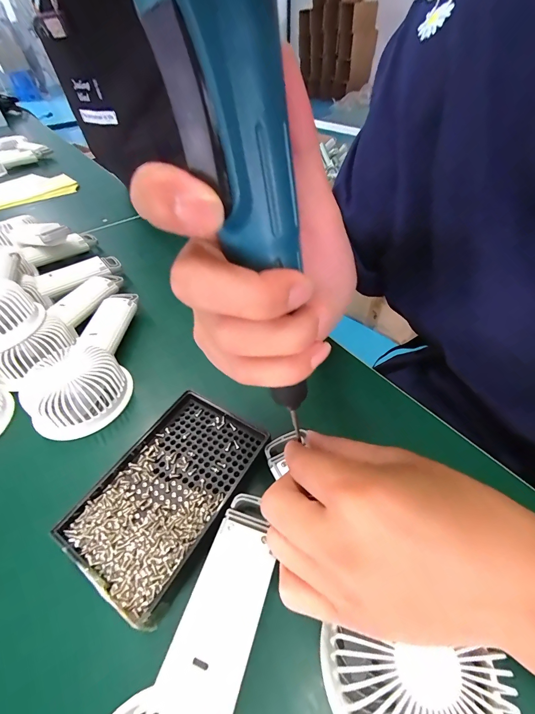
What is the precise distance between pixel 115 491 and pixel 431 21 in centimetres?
38.8

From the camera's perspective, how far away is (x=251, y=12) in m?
0.085

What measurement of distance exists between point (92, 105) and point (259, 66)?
52.3cm

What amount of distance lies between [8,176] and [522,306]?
106.0 centimetres

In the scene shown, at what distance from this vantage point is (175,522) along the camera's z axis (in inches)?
8.26

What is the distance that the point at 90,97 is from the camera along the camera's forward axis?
444 millimetres

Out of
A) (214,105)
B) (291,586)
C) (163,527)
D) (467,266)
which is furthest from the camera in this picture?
(467,266)

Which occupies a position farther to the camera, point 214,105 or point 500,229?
point 500,229

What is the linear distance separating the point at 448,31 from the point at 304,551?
32.0 centimetres

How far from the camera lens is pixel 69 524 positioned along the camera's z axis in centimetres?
21.2

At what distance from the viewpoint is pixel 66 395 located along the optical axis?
0.270 metres

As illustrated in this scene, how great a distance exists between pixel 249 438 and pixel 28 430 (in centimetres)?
20.4

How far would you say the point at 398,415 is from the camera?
0.291 metres

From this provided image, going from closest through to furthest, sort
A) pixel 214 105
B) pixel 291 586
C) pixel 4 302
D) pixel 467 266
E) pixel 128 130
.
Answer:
pixel 214 105 → pixel 291 586 → pixel 467 266 → pixel 4 302 → pixel 128 130

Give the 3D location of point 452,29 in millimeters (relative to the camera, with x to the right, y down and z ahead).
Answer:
(118, -209, 198)

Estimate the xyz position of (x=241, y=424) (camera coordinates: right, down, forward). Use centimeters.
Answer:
(-2.2, 5.7, 26.3)

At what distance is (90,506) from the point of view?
0.219 metres

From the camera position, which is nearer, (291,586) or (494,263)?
(291,586)

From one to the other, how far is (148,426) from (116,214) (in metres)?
1.136

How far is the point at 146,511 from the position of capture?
217mm

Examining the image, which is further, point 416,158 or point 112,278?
point 112,278

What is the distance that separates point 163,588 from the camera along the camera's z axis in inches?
7.16

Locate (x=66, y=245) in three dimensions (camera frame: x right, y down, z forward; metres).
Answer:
(-0.305, -0.170, 0.471)
